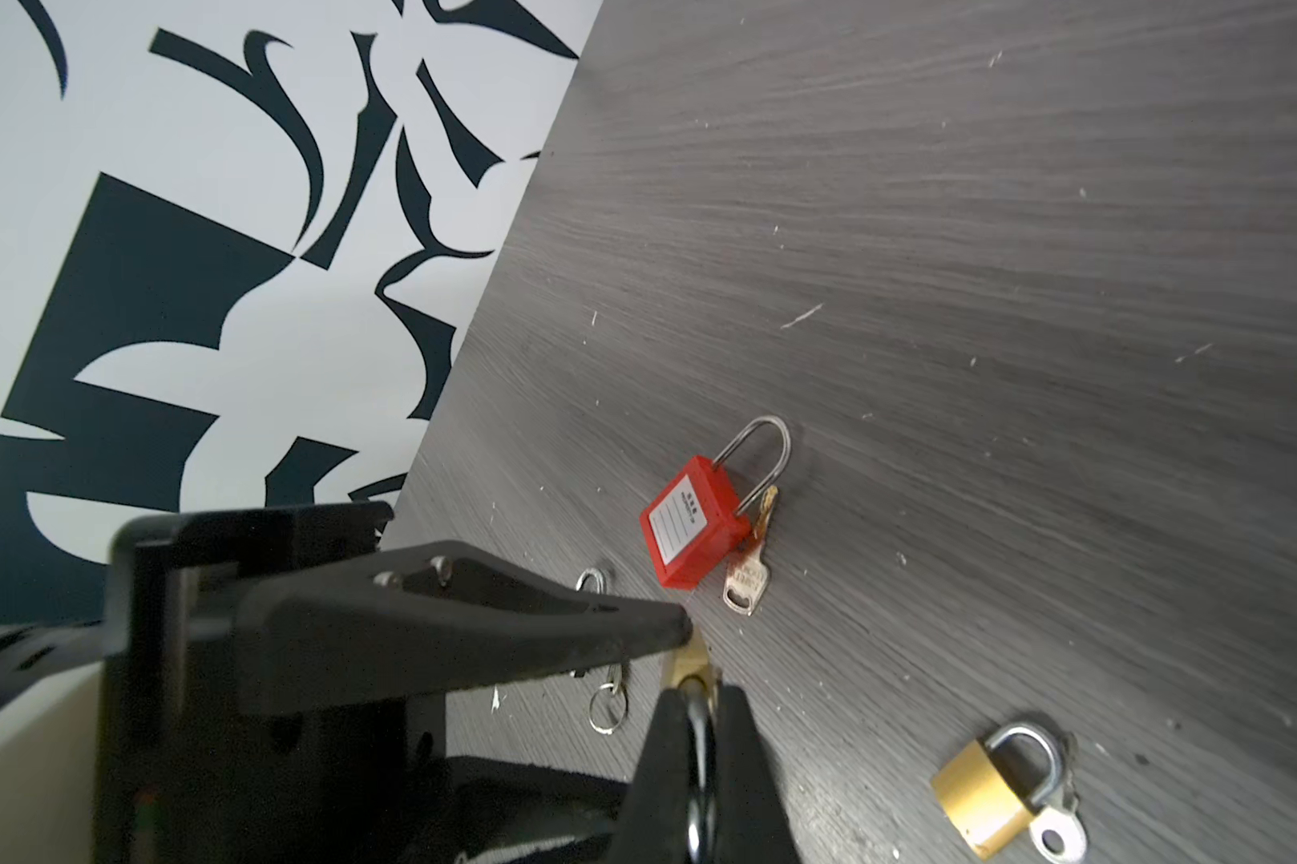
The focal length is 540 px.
1. Tap the small key near (x=749, y=574) on its side farthest from the brass padlock. Does it scoot left or right as the camera sees it?
right
2. If the camera's view of one object were obstructed by the other after lining them up, which would be getting obstructed, the brass padlock or the small key near (x=749, y=574)?
the small key
3. Does the small key near (x=749, y=574) fail to be nearer the lens than the brass padlock?
yes
4. If you rotated the image a full 360 degrees, which side of the brass padlock would the small key near (x=749, y=574) be on, right or left?
left
